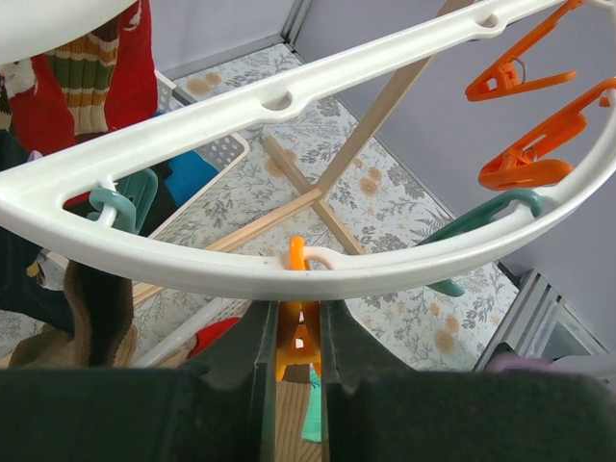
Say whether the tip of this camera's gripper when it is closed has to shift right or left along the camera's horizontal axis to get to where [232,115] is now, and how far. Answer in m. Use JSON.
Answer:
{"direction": "left", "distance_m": 0.021}

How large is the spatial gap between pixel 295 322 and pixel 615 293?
0.867m

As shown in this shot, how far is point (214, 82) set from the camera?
0.757 meters

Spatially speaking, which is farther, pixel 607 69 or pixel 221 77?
pixel 221 77

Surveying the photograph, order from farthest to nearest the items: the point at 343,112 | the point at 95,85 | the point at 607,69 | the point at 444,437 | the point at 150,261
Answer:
the point at 343,112, the point at 607,69, the point at 95,85, the point at 150,261, the point at 444,437

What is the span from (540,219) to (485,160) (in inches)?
28.88

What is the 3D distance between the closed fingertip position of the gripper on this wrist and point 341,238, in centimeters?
54.2

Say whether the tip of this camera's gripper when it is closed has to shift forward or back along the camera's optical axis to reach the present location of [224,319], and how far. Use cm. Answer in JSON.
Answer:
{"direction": "forward", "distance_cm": 32.7}

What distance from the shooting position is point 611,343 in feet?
2.674

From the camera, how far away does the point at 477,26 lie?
17.0 cm

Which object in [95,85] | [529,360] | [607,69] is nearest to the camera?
[95,85]

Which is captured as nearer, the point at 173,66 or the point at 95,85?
the point at 95,85

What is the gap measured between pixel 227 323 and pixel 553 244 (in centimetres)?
65.4

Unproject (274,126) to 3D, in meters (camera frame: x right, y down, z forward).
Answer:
(-0.061, -0.191, 0.760)

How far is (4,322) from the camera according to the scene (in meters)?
0.454

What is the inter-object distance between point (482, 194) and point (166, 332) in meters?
0.646

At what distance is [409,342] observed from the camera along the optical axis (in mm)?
648

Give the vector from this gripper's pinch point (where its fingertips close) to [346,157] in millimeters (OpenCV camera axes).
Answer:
(58, -127, 451)

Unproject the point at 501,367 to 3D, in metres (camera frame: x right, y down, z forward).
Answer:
(0.324, 0.227, 0.683)

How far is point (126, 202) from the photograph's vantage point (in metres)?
0.114

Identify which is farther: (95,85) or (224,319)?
(224,319)

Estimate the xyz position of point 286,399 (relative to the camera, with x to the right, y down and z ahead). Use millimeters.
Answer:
(-22, 169, 412)

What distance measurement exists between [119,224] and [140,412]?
0.094 m

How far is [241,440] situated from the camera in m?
0.056

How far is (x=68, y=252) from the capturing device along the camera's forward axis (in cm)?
10.2

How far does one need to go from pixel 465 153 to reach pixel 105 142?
798 millimetres

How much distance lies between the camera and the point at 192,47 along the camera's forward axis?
0.745 metres
